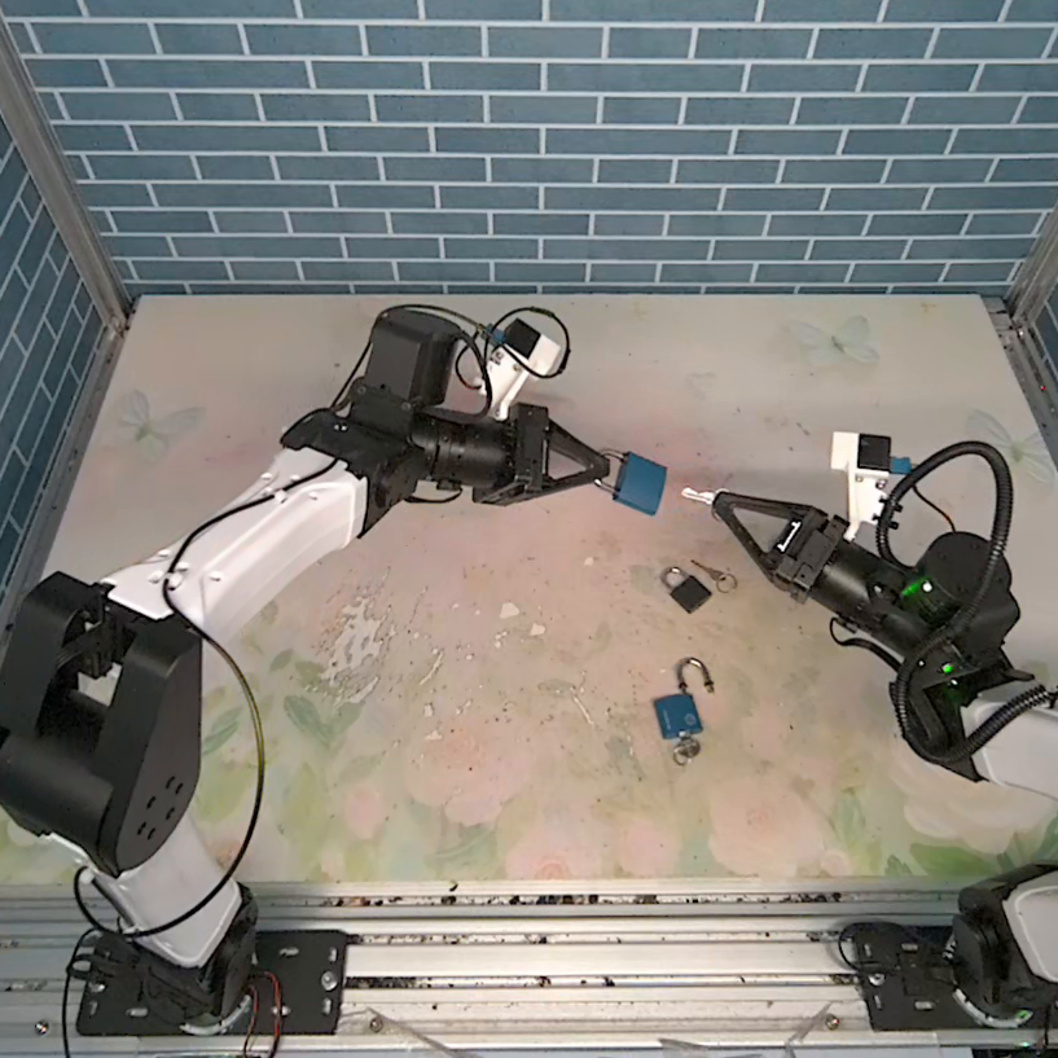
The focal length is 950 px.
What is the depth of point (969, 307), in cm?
124.9
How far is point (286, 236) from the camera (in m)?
1.187
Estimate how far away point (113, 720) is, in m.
0.456
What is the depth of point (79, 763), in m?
0.466
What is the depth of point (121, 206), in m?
1.154
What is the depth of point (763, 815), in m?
0.838
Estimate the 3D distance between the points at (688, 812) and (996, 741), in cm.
31.0
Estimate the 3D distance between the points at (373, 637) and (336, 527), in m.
0.372
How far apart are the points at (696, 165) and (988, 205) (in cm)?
37.1
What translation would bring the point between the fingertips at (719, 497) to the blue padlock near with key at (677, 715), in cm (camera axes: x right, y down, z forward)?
-2.2, 21.1, 8.4
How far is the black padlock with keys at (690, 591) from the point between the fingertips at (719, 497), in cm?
21.3
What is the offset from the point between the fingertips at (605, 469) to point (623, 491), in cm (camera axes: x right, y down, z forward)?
1.5, 1.9, 0.0
